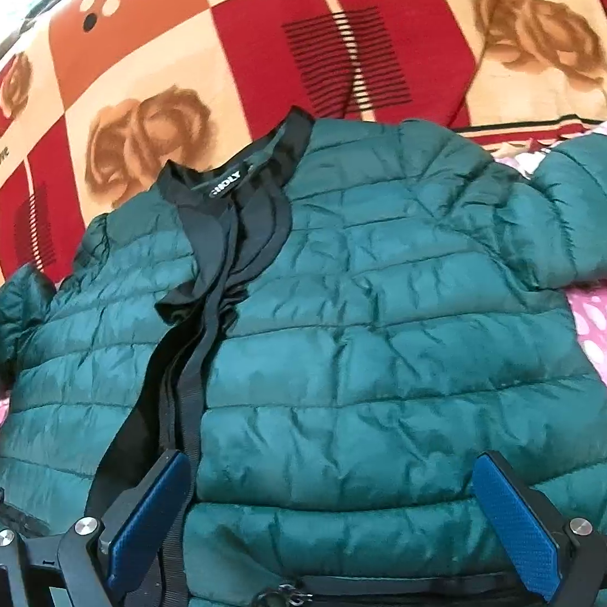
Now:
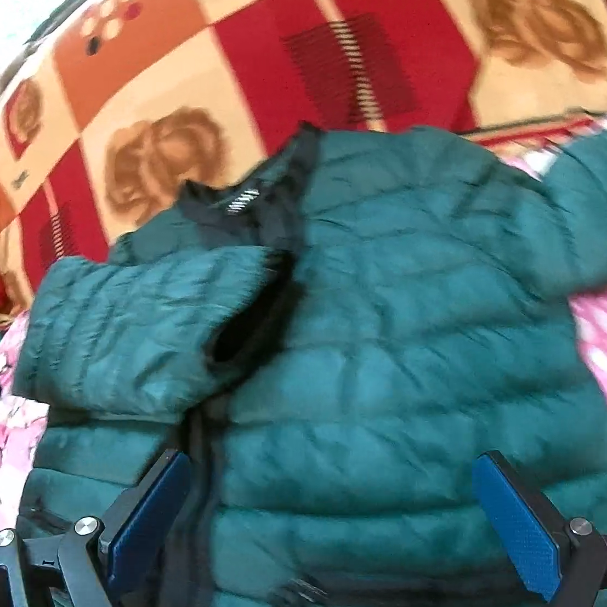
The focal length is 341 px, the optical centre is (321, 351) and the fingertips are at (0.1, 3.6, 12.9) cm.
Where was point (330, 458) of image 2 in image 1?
[319, 447]
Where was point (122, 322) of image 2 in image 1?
[94, 303]
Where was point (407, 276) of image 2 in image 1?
[398, 261]
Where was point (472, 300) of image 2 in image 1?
[467, 287]
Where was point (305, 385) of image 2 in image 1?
[289, 369]
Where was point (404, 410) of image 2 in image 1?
[400, 396]
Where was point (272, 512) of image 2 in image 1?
[254, 508]
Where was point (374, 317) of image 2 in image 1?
[364, 300]
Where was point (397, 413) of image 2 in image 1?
[392, 399]
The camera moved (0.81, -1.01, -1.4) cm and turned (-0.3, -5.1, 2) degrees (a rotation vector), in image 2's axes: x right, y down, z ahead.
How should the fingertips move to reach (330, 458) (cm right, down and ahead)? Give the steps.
Same point in image 1: (319, 447)
Lens distortion: small
Corrected for the turn = (319, 447) rotated by (0.3, 5.1, -2) degrees = (353, 445)
Disparity in x = 353 - 330 = 23 px
Pixels from centre = 353 - 321 = 32 px
Depth = (focal length * move right - pixels from centre * move ahead) / disparity = (341 * 0.81 - 32 * (-1.4)) / 23 = (276.21 - (-44.8)) / 23 = 321.01 / 23 = 14.0 cm
Right of the camera ≈ 0.4 cm
Down from the camera ≈ 4.6 cm
Offset = (right, down, depth) - fingertips = (0.4, 4.6, 14.0) - (0.1, 3.6, 12.9) = (0.3, 1.0, 1.1) cm
Between the fingers? maybe
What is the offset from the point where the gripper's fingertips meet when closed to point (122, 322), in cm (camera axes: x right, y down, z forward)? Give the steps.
Same point in image 1: (94, 303)
Lens distortion: too large to triangulate
Estimated depth ≈ 23.1 cm
Right of the camera ≈ -15.4 cm
Down from the camera ≈ -2.3 cm
Offset = (right, down, depth) - fingertips = (-15.4, -2.3, 23.1) - (0.1, 3.6, 12.9) = (-15.5, -5.9, 10.2) cm
Between the fingers? no
